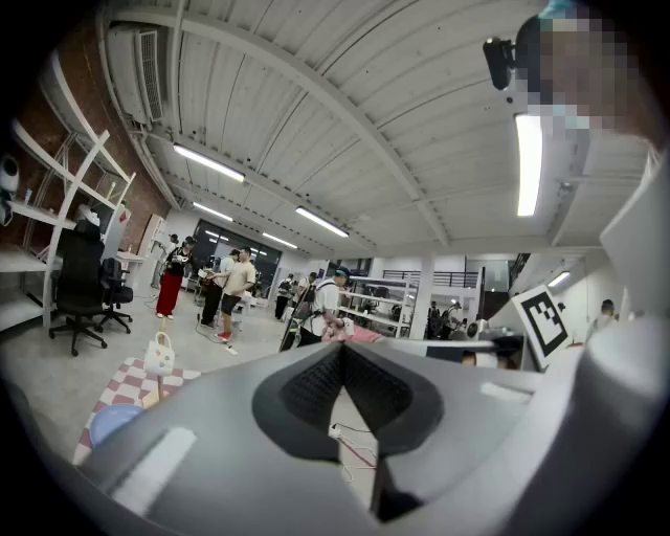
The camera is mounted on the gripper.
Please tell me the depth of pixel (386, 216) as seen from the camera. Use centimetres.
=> 273.4 centimetres
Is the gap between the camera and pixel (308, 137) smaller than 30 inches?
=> no
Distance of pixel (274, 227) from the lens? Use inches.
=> 173.7 inches
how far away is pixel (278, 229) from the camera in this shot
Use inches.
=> 177.4 inches
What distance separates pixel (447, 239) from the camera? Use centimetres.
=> 270.0 centimetres
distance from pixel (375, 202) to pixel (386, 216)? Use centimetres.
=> 42.0 centimetres
